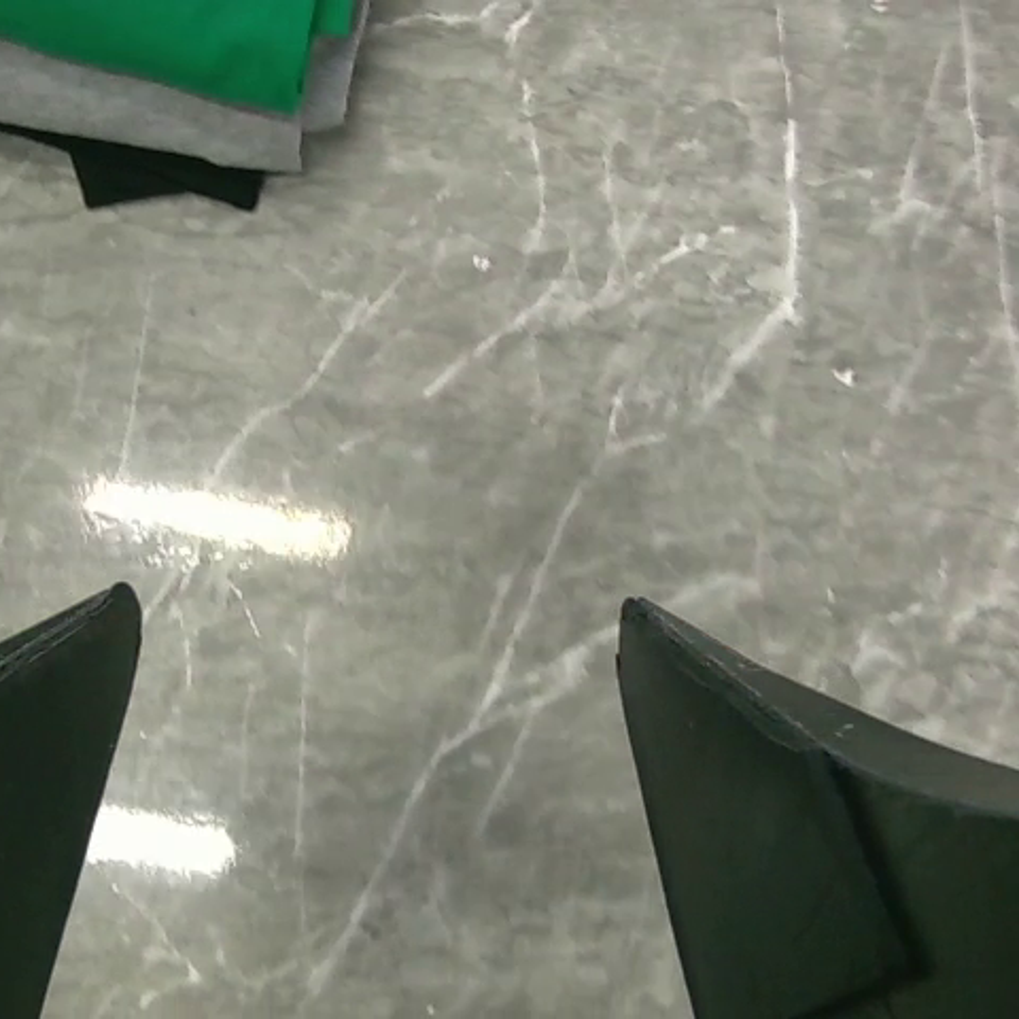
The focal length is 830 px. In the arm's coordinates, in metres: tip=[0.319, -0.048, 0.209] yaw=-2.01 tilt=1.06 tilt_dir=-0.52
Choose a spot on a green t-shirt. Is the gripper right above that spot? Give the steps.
Green t-shirt: at (230, 52)
Spot straight below the gripper: (333, 638)
Offset right in the picture ≈ -0.045 m
Offset up in the picture ≈ 0.209 m
Picture right, in the arm's axes = (cos(yaw), sin(yaw)) = (cos(-2.01), sin(-2.01)) = (-0.425, -0.905)
Picture up, in the arm's axes = (-sin(yaw), cos(yaw)) = (0.905, -0.425)
Move = offset right × picture right + offset up × picture up = -0.045 × (-0.425, -0.905) + 0.209 × (0.905, -0.425) = (0.208, -0.048) m
New position = tip + move = (0.319, -0.048) + (0.208, -0.048) = (0.527, -0.096) m
Distance to move = √(0.208² + (-0.048)²) = 0.213 m
Lined up (within 0.02 m)? 0.213 ≥ 0.02, so no
